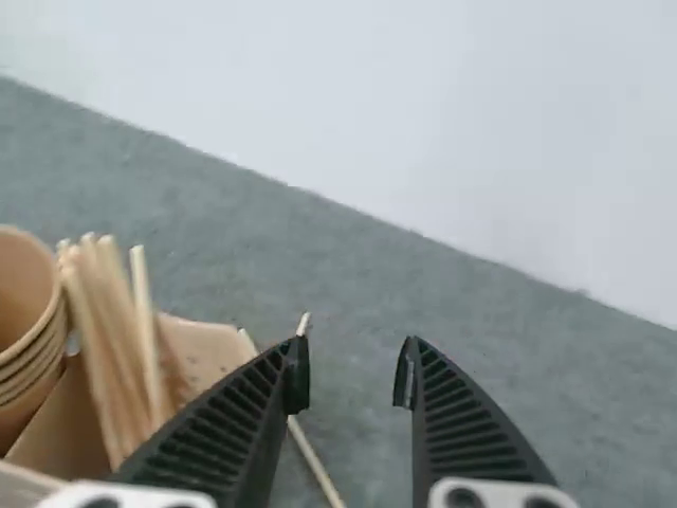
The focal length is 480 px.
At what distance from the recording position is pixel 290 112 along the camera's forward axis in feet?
1.76

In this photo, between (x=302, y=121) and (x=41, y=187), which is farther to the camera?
(x=302, y=121)

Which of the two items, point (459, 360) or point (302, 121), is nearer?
point (459, 360)

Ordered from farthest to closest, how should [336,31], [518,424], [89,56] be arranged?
[89,56], [336,31], [518,424]

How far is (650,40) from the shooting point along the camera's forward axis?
389 mm

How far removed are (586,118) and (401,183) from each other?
0.20 m

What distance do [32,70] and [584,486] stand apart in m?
0.73

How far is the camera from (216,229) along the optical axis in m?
0.46

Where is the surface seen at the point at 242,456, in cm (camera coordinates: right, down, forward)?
(-1.9, 3.6, 8.6)

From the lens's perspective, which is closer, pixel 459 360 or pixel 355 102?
pixel 459 360

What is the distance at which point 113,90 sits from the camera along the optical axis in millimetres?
585

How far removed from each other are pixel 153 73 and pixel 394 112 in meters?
0.28

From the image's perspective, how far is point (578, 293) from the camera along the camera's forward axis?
1.673 ft

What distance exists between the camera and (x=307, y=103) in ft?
1.72

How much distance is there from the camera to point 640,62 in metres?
0.40

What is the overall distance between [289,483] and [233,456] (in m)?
0.26

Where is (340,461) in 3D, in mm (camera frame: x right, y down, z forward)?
(-5, 145, 335)

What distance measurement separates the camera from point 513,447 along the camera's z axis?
86 mm

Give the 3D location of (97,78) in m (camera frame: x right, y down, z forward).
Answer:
(-0.303, -0.214, 0.583)

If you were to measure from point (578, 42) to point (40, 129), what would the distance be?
53.3 cm

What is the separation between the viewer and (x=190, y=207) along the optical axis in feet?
1.54

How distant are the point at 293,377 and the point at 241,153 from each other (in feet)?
1.66

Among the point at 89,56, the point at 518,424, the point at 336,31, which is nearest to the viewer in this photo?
the point at 518,424
